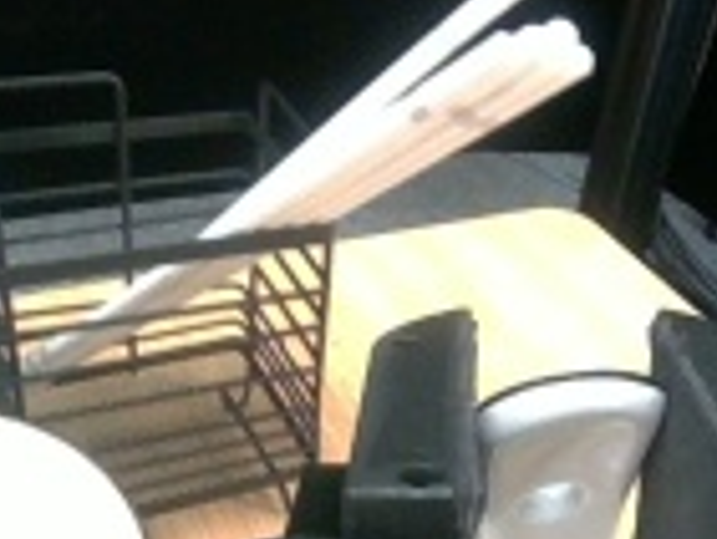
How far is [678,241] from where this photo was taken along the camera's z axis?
168.3cm

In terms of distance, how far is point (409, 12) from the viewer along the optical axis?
4.729ft

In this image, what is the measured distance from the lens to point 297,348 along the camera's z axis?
1.602 ft

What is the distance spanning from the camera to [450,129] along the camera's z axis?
299mm

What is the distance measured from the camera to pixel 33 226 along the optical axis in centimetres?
142.3

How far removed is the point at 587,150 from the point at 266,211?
1426 millimetres

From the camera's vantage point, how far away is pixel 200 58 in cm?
136.3

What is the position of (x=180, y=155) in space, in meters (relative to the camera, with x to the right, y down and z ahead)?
(-0.218, -0.141, 1.424)

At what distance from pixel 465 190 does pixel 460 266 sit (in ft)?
3.522

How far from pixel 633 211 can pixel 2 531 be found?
53.36 inches

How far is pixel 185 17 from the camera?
1.324 metres

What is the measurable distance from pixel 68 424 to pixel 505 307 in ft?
0.724

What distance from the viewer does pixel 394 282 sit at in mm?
553

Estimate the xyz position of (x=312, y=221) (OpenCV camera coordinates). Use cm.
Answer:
(-1.3, -1.4, 33.2)

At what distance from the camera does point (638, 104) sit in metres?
1.449

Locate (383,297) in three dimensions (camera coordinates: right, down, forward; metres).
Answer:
(0.014, 0.014, 0.540)

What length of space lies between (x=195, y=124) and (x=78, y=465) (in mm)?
138
